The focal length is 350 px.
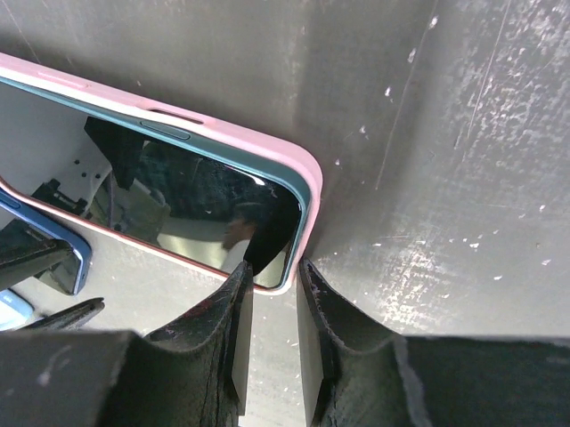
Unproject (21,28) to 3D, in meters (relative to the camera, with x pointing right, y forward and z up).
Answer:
(-0.091, 0.120, 0.065)

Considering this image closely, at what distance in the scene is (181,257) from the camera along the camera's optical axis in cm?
15.4

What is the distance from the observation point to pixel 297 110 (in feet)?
0.357

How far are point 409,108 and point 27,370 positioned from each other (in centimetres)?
9.9

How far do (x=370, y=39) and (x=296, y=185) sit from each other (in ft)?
0.146

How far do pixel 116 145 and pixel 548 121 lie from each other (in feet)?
0.433

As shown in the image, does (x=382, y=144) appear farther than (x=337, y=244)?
No

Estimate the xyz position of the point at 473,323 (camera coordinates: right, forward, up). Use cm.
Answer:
(7.9, 14.4, -4.5)

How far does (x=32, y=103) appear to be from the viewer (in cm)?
12.3

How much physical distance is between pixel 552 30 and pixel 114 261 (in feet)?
0.702

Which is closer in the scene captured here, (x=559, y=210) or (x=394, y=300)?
(x=559, y=210)

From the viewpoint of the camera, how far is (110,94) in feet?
0.377

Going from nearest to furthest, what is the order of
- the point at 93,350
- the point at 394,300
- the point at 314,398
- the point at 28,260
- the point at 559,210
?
the point at 93,350 → the point at 314,398 → the point at 559,210 → the point at 28,260 → the point at 394,300

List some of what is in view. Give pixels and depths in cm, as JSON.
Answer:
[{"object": "pink phone case", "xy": [313, 198], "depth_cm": 11.3}]

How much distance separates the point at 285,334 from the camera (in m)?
0.196

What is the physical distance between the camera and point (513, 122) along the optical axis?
9.2 cm

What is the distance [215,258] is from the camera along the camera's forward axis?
147 millimetres

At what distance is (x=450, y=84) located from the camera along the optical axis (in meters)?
0.091
